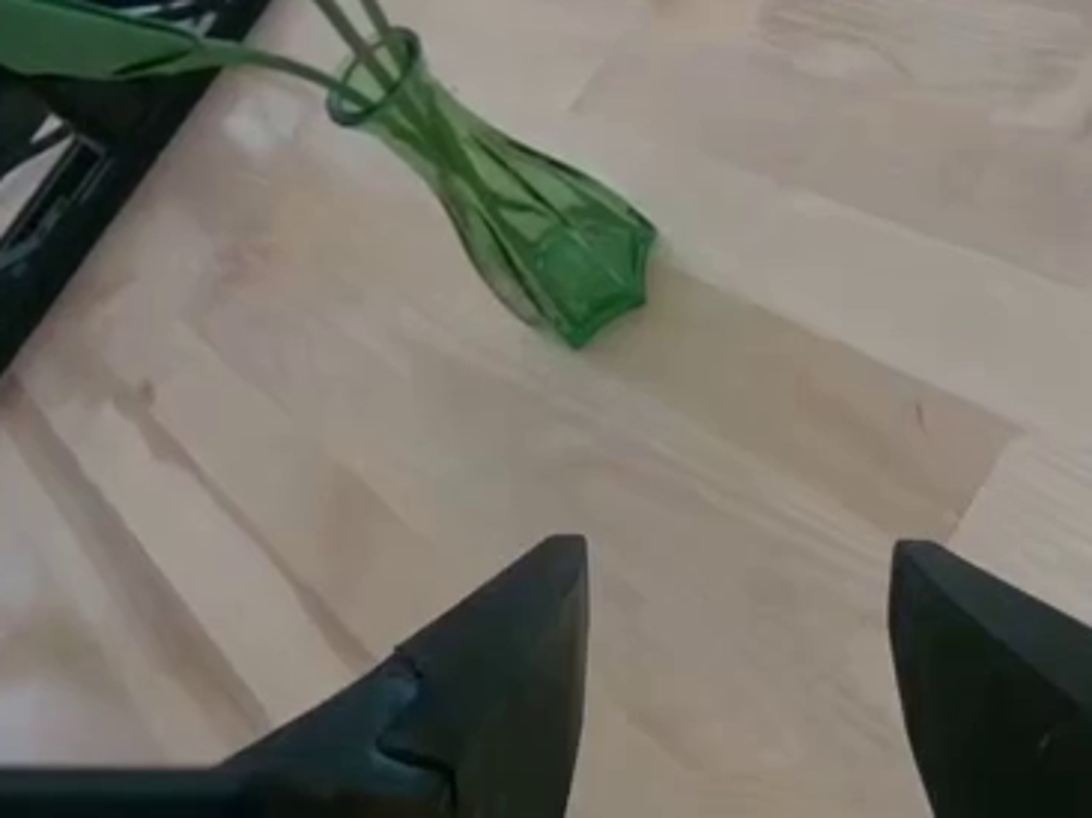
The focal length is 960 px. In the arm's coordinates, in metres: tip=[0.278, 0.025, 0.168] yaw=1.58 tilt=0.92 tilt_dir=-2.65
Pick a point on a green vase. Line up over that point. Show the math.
Green vase: at (547, 240)
Spot straight below the gripper: (1048, 720)
Gap right in the image ≈ -0.136 m
Gap up in the image ≈ 0.167 m
Image right, in the arm's axes = (cos(yaw), sin(yaw)) = (cos(1.58), sin(1.58)) = (-0.009, 1.000)
Image up, in the arm's axes = (-sin(yaw), cos(yaw)) = (-1.000, -0.009)
Move = gap right × image right + gap up × image up = -0.136 × (-0.009, 1.000) + 0.167 × (-1.000, -0.009) = (-0.166, -0.138) m
New position = tip + move = (0.278, 0.025) + (-0.166, -0.138) = (0.112, -0.113) m
Length of the move = √((-0.166)² + (-0.138)²) = 0.216 m
Lined up already (within 0.02 m)? 0.216 ≥ 0.02, so no
